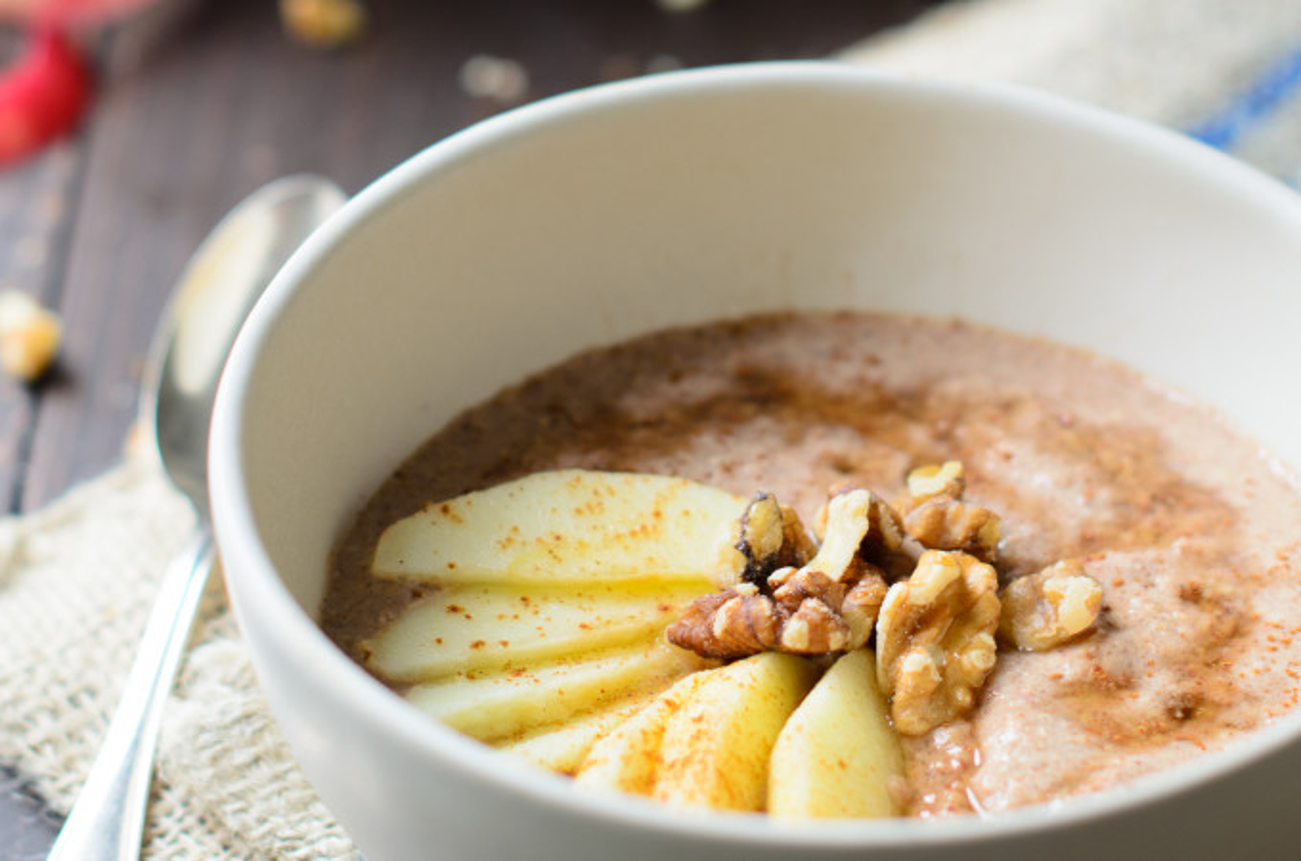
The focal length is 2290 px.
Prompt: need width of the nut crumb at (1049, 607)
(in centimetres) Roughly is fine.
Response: ~1 centimetre

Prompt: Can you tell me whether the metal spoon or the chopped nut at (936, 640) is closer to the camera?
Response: the chopped nut

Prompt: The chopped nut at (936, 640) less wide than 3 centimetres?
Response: yes

